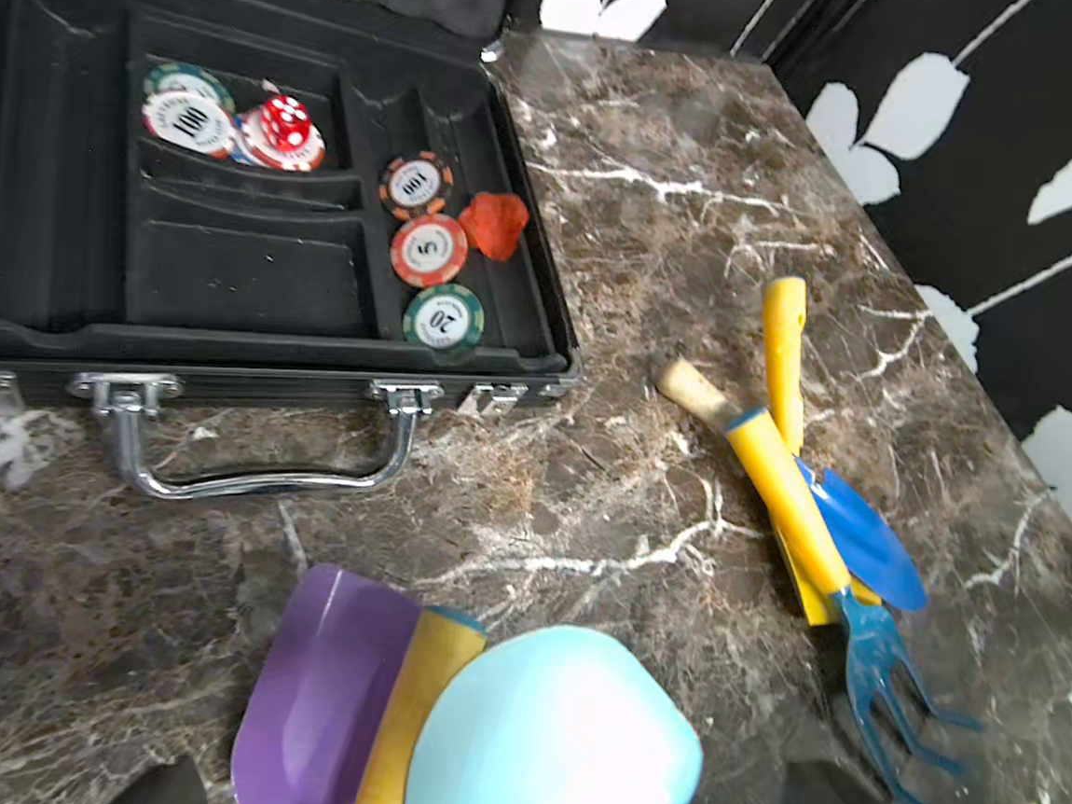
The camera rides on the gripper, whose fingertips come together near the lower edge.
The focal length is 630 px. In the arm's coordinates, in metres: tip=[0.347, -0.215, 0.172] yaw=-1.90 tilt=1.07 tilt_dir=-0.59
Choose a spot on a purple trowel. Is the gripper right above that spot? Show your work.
Purple trowel: at (319, 714)
Where the gripper would land: (412, 799)
Error right in the image ~ -0.001 m
Error up in the image ~ 0.028 m
Image right, in the arm's axes = (cos(yaw), sin(yaw)) = (cos(-1.90), sin(-1.90)) = (-0.323, -0.946)
Image up, in the arm's axes = (-sin(yaw), cos(yaw)) = (0.946, -0.323)
Move = error right * image right + error up * image up = -0.001 * (-0.323, -0.946) + 0.028 * (0.946, -0.323) = (0.027, -0.008) m
Goal = tip + move = (0.347, -0.215) + (0.027, -0.008) = (0.374, -0.223) m
Distance to move = sqrt(0.027**2 + (-0.008)**2) = 0.028 m
Lined up (within 0.02 m)? 0.028 >= 0.02, so no
